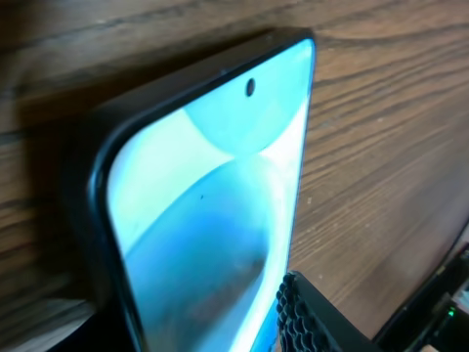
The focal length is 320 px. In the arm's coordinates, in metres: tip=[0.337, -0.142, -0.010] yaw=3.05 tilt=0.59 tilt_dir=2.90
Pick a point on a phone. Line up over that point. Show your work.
Phone: pixel (185, 160)
Spot straight below the gripper: (201, 289)
Error right in the picture ≈ -0.011 m
Error up in the picture ≈ 0.051 m
Picture right, in the arm's axes = (cos(yaw), sin(yaw)) = (cos(3.05), sin(3.05)) = (-0.996, 0.091)
Picture up, in the arm's axes = (-sin(yaw), cos(yaw)) = (-0.091, -0.996)
Move = error right × picture right + error up × picture up = -0.011 × (-0.996, 0.091) + 0.051 × (-0.091, -0.996) = (0.006, -0.052) m
New position = tip + move = (0.337, -0.142) + (0.006, -0.052) = (0.343, -0.194) m
Distance to move = √(0.006² + (-0.052)²) = 0.052 m
Lined up before moving (within 0.02 m)? 0.052 ≥ 0.02, so no
